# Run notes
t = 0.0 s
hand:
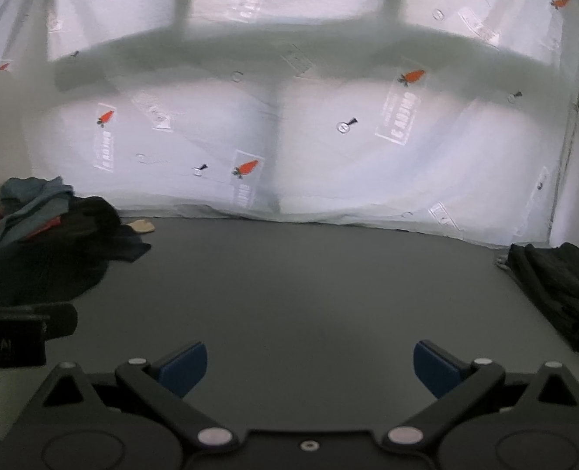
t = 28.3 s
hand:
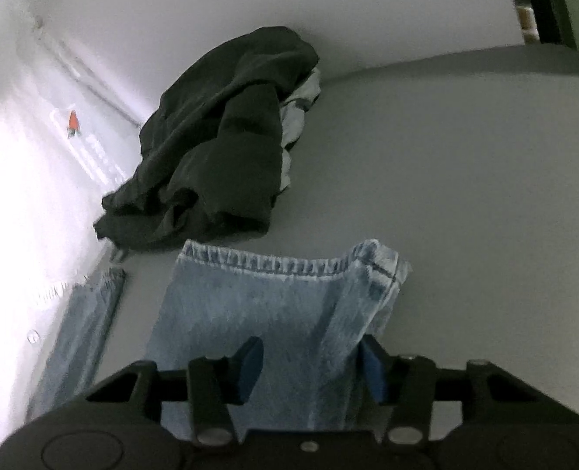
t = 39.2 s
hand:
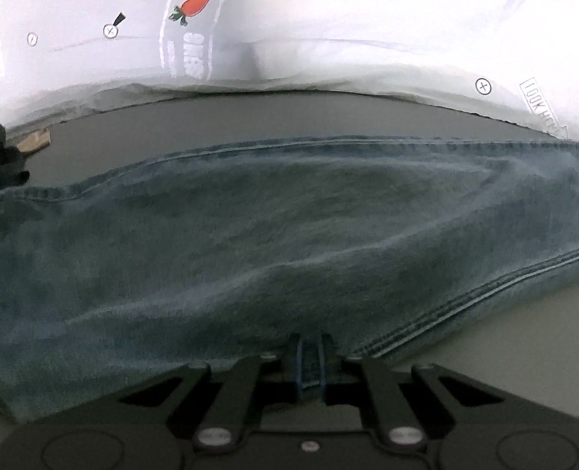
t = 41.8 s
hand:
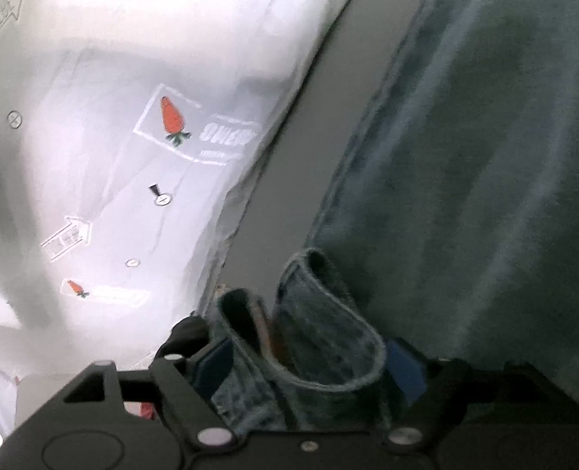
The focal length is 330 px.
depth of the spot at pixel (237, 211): 21.3 inches
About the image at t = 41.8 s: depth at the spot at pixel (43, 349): 25.9 inches
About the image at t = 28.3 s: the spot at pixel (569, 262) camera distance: 4.8 inches
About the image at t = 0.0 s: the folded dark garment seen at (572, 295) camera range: 18.2 inches
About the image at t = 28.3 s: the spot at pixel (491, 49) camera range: 10.0 inches
